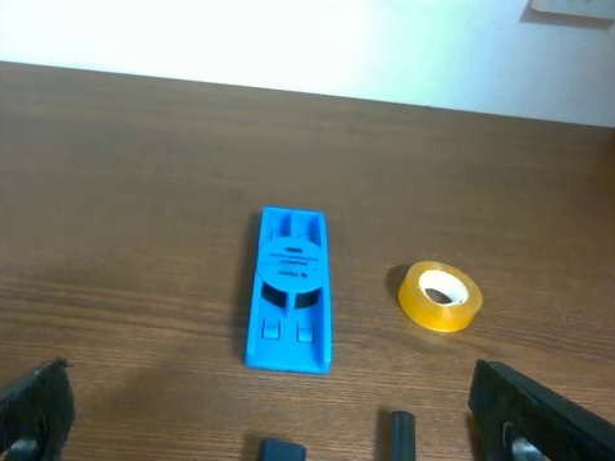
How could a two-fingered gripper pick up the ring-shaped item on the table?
Close the fingers gently around its outer sides, then lift straight up.
If I'm looking through this camera, how far away is the flat blue plastic case at (291,305)? [cm]
Seen from the camera, the flat blue plastic case at (291,305) lies at a depth of 27.9 cm.
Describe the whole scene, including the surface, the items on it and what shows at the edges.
A brown wood-grain table holds a flat blue plastic case near the middle and a roll of yellow tape to its right. Two dark objects poke into view at the bottom edge, and black gripper fingers show in the lower corners. Behind the table is a pale surface, with part of a light-coloured object at the top right.
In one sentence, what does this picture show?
It shows a robot gripper's view of a wooden-looking table with a blue plastic case, a yellow tape roll and a couple of partly visible dark objects.
